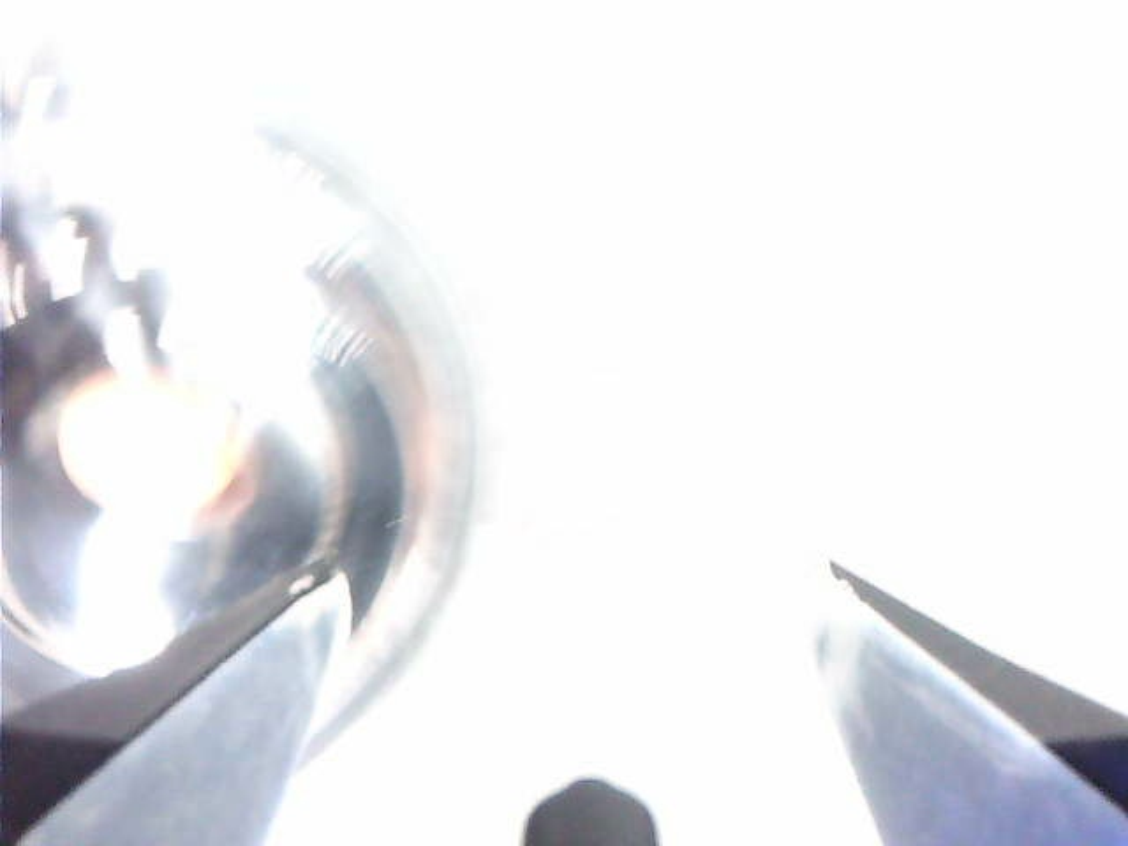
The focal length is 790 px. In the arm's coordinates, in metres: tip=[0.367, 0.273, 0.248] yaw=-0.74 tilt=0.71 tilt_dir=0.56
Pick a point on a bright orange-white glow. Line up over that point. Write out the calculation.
Bright orange-white glow: at (133, 443)
Spot straight below the gripper: (455, 631)
Offset right in the image ≈ -0.135 m
Offset up in the image ≈ 0.071 m
Image right, in the arm's axes = (cos(yaw), sin(yaw)) = (cos(-0.74), sin(-0.74)) = (0.738, -0.674)
Image up, in the arm's axes = (-sin(yaw), cos(yaw)) = (0.674, 0.738)
Move = offset right × image right + offset up × image up = -0.135 × (0.738, -0.674) + 0.071 × (0.674, 0.738) = (-0.052, 0.143) m
New position = tip + move = (0.367, 0.273) + (-0.052, 0.143) = (0.315, 0.416) m
Distance to move = √((-0.052)² + 0.143²) = 0.152 m
Lined up before the move (within 0.02 m)? 0.152 ≥ 0.02, so no
